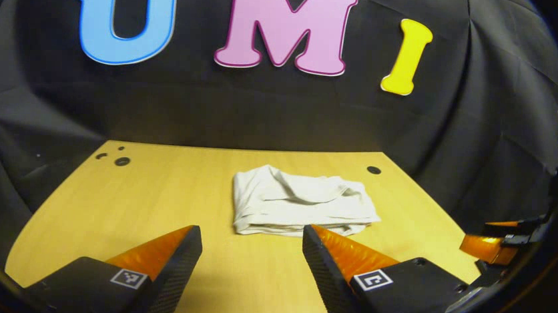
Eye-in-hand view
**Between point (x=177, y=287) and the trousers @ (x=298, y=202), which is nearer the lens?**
Point (x=177, y=287).

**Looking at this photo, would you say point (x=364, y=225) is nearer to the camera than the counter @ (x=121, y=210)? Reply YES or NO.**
NO.

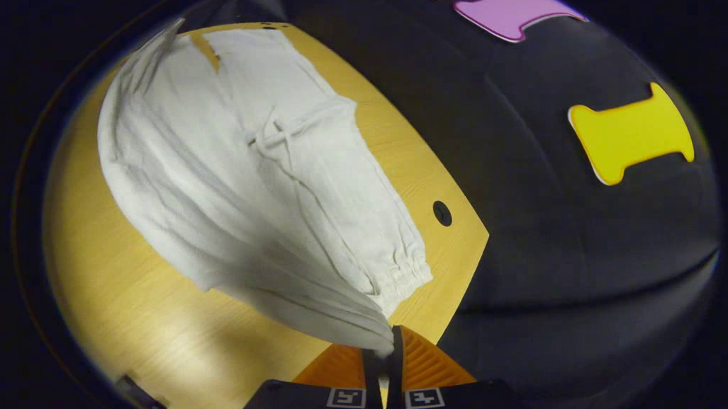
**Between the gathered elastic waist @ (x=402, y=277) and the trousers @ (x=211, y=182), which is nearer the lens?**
The trousers.

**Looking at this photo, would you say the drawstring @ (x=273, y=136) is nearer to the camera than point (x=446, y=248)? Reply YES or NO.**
YES.

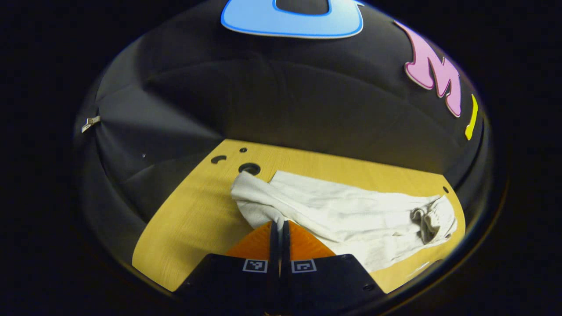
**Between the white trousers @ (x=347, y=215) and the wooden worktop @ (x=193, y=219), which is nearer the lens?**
The wooden worktop.

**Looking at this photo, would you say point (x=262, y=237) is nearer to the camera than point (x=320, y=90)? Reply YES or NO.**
YES.

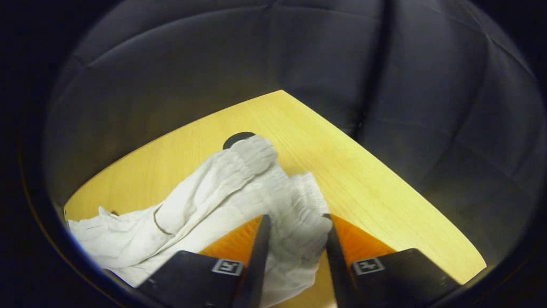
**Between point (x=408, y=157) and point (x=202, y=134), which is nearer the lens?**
Point (x=202, y=134).

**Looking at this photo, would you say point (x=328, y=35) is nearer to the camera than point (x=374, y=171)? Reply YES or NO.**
NO.

